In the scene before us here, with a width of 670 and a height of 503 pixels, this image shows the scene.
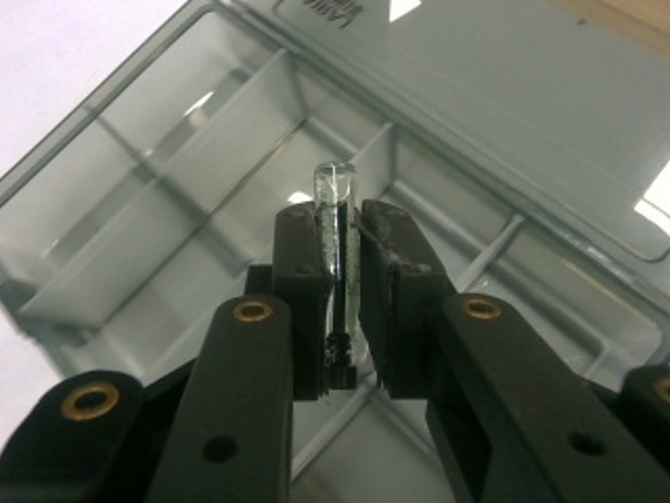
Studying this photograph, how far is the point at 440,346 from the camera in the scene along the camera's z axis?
2.94 inches

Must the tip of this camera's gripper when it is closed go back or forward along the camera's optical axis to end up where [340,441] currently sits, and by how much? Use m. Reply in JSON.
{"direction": "forward", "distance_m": 0.045}

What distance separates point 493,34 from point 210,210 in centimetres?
14.1

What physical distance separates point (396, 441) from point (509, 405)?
0.110 metres

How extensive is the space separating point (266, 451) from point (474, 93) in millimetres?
178

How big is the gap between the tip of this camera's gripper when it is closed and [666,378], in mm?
66

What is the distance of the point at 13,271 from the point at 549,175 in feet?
0.666

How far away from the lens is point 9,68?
0.234m

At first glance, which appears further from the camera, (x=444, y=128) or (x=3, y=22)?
(x=3, y=22)

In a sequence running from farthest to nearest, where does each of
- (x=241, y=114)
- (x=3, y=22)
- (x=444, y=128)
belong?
(x=3, y=22)
(x=444, y=128)
(x=241, y=114)

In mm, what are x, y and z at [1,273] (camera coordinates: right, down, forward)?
(-119, 8, 153)

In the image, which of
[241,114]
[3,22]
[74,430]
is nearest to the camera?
[74,430]

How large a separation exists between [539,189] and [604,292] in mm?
42

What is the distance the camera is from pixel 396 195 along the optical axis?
7.09 inches

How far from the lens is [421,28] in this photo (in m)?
0.203

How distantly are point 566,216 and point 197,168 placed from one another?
134 mm

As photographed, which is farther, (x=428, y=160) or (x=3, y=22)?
(x=3, y=22)

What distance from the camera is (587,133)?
0.587 feet

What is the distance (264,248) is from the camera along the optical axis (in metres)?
0.183

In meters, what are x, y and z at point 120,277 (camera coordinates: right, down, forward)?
(-0.082, 0.010, 0.169)

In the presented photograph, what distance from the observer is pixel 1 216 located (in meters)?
0.164

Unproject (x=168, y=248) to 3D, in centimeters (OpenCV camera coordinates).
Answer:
(-6.8, -0.1, 18.2)

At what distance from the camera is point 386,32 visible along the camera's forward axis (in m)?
0.202

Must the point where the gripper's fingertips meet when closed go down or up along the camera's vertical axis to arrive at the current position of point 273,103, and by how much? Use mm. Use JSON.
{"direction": "up", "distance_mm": 63}

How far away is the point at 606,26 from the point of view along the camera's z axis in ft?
0.627

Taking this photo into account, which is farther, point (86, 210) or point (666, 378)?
point (86, 210)

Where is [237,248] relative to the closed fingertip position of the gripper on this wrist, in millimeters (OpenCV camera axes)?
(-41, -8, 71)
